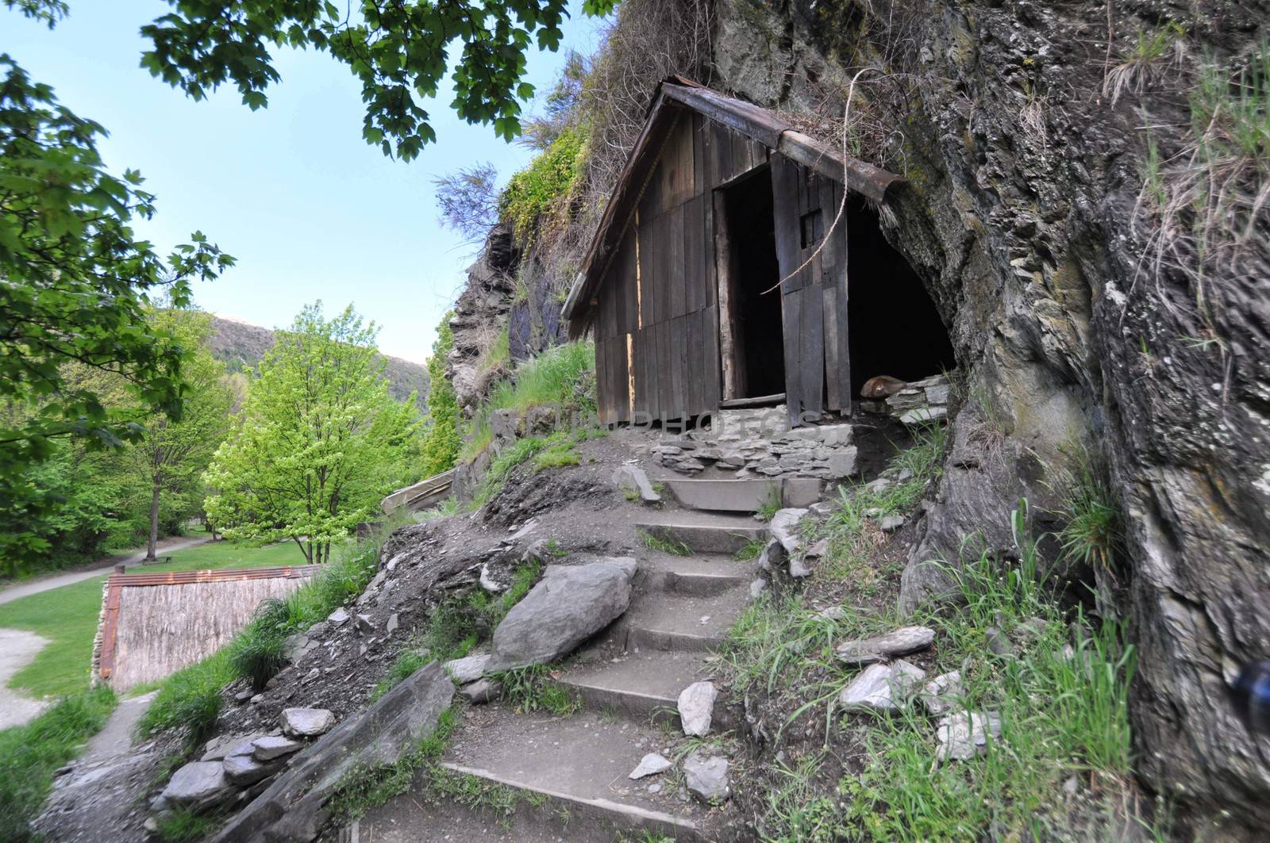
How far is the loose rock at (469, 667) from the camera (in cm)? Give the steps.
Edge pixels: (444, 669), (490, 657)
Actual size ≈ 34.8 cm
Apparent size = √((490 − 444)² + (669 − 657)²) = 48 px
Focal length ≈ 610 px
Depth = focal length × actual size ÷ apparent size = 610 × 34.8 ÷ 48 = 442.2 cm
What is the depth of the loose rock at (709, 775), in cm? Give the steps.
Edge pixels: (711, 755), (711, 803)
Actual size ≈ 24.1 cm
Apparent size = 803 − 755 = 48 px
Depth = focal length × actual size ÷ apparent size = 610 × 24.1 ÷ 48 = 306.3 cm
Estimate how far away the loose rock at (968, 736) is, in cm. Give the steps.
Edge pixels: (936, 734), (1000, 734)
Actual size ≈ 23.8 cm
Apparent size = 1000 − 936 = 64 px
Depth = focal length × actual size ÷ apparent size = 610 × 23.8 ÷ 64 = 226.8 cm
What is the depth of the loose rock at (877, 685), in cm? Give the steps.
Edge pixels: (839, 696), (925, 679)
Actual size ≈ 38.3 cm
Apparent size = √((925 − 839)² + (696 − 679)²) = 88 px
Depth = focal length × actual size ÷ apparent size = 610 × 38.3 ÷ 88 = 265.5 cm
